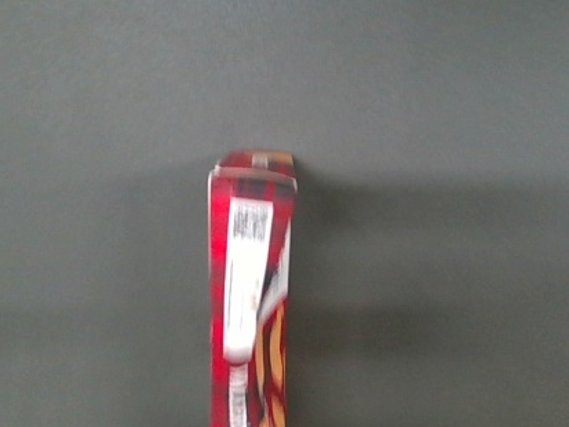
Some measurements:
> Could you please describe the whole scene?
A mostly red printed box with white panels and golden-yellow shapes rests on a plain dark grey surface, running off the bottom edge of the photo. The image is a little blurry, and soft shadows fall across the surface. Nothing else is plainly visible.
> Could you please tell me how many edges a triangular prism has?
Nine edges
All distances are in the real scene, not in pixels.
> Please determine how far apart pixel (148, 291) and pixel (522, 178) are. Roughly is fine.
0.26 meters
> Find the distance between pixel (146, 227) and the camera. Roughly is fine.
0.35 meters
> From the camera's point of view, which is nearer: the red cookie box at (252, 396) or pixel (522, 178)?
The red cookie box at (252, 396)
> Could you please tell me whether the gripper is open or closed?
I can't tell, because no gripper fingers or jaws are visible in the photo.
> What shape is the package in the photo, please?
It is a long, narrow rectangular box.
